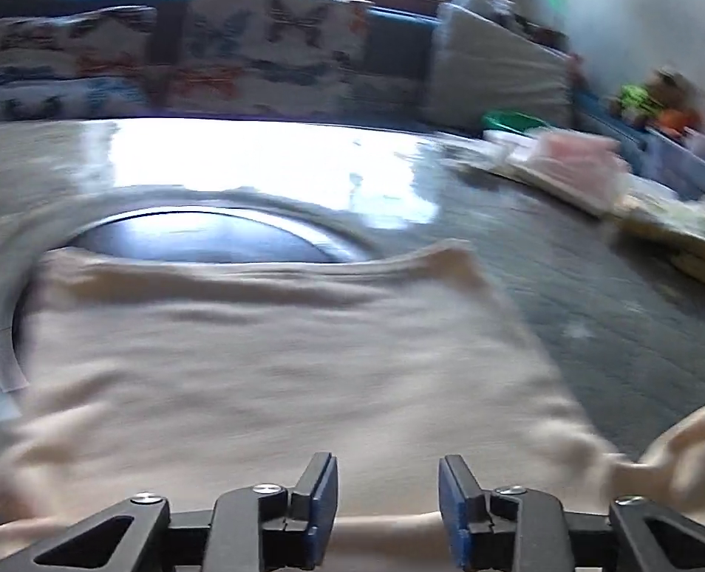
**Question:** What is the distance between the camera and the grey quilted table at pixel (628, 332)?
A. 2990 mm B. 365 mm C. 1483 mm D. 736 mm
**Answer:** B

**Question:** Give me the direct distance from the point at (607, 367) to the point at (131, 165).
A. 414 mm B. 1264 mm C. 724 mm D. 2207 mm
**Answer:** A

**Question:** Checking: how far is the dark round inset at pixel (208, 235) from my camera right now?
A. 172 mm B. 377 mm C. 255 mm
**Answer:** B

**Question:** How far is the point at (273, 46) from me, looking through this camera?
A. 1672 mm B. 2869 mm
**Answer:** A

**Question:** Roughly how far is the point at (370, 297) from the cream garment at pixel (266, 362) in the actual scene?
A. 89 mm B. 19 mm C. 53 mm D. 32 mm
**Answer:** A

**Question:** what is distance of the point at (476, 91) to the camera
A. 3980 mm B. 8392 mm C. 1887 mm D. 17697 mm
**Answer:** C

